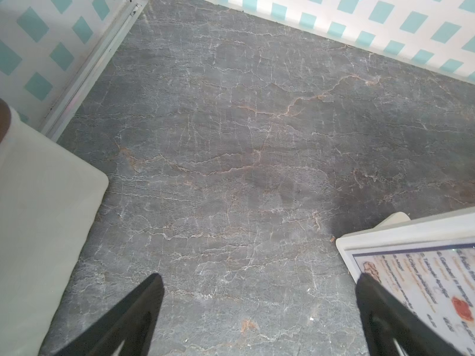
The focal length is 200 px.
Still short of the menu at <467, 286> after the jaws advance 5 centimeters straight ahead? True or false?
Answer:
false
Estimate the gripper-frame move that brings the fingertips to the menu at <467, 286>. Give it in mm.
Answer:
right: 141 millimeters, down: 36 millimeters, forward: 24 millimeters
